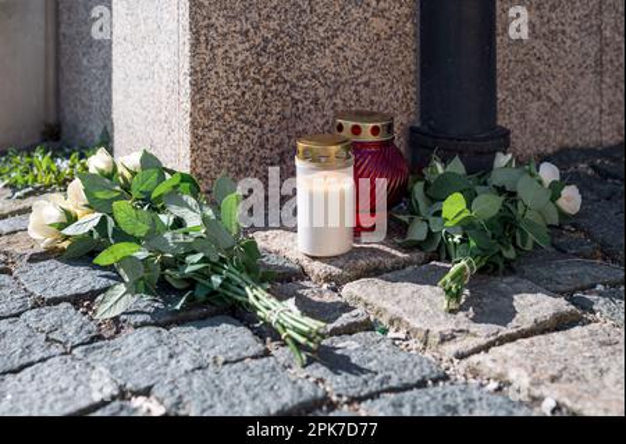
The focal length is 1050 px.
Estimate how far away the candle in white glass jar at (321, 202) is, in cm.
284.8
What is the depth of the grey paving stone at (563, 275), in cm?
281.8
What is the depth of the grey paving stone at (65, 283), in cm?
279.1
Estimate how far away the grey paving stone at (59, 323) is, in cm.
252.6
